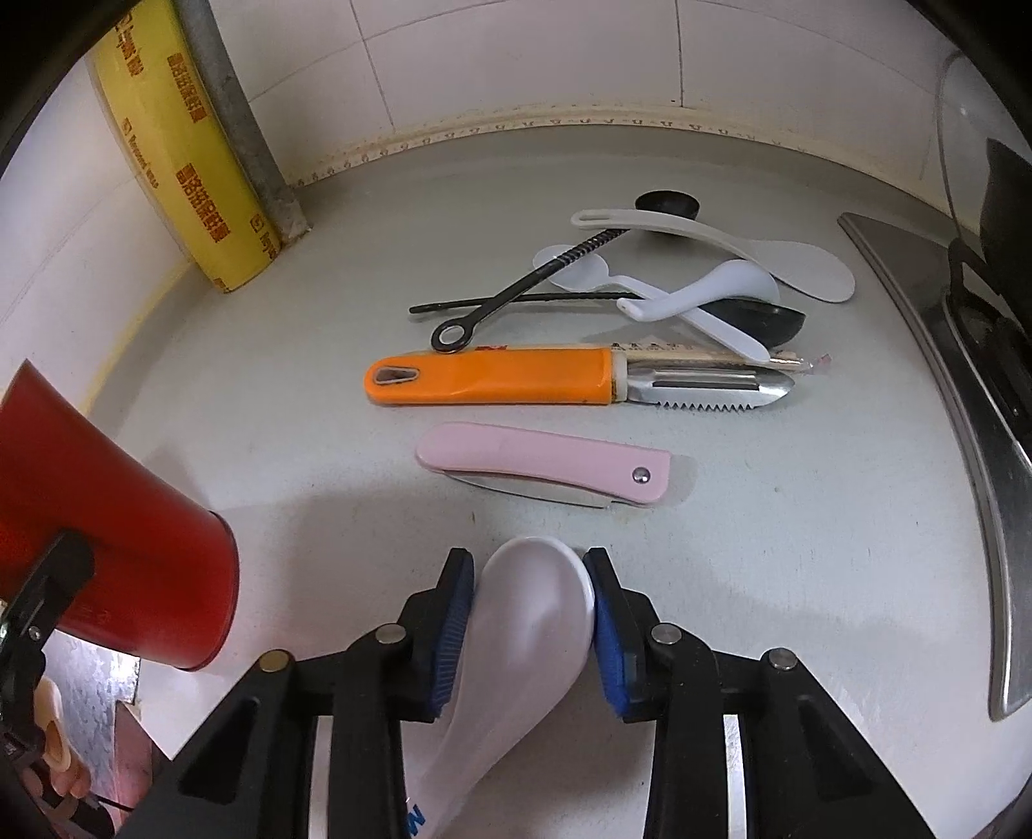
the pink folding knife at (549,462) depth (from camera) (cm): 14.4
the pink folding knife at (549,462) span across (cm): 2.5
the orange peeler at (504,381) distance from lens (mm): 160
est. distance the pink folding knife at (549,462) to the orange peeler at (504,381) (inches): 1.6
